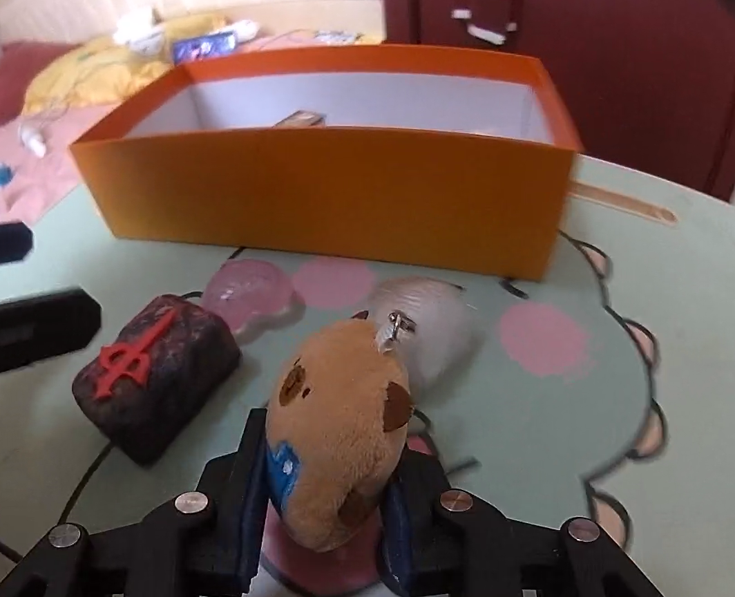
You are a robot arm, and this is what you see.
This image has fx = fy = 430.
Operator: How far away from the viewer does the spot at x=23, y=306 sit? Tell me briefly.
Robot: The spot at x=23, y=306 is at a depth of 7.5 cm.
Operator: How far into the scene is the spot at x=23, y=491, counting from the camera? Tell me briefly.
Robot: The distance between the lens and the spot at x=23, y=491 is 10.9 cm.
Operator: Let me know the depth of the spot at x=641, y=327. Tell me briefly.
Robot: In camera coordinates, the spot at x=641, y=327 has a depth of 15.3 cm.
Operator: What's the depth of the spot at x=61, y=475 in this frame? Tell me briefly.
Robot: The range from the camera to the spot at x=61, y=475 is 11.6 cm.
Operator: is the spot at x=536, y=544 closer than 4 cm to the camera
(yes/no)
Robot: No.
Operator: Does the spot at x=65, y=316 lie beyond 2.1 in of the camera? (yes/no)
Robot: Yes.
